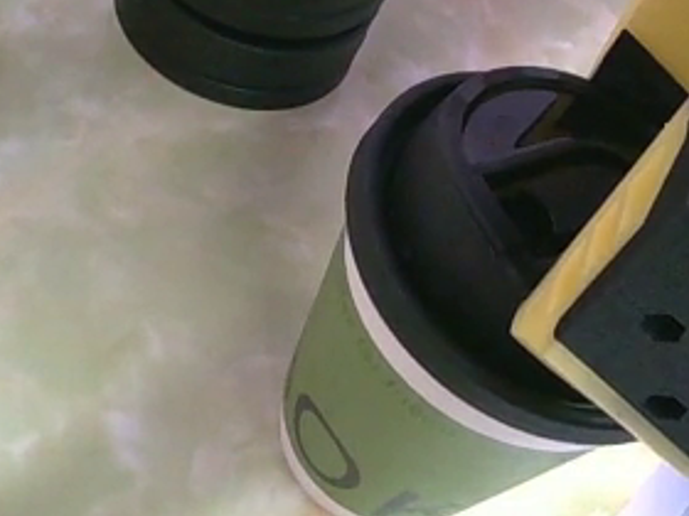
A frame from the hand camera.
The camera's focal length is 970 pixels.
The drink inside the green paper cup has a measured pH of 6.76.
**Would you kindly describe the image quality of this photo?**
The picture is somewhat soft and low in detail, with a bright, washed-out area near the bottom right.

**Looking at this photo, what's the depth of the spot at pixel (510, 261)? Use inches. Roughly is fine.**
7

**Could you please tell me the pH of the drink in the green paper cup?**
pH 6.76

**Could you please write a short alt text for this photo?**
A green paper cup with a black lid stands on a pale mottled surface beside a yellow and black gripper.

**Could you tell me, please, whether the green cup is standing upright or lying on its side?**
Standing upright

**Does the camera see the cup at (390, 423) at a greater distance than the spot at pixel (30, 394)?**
no

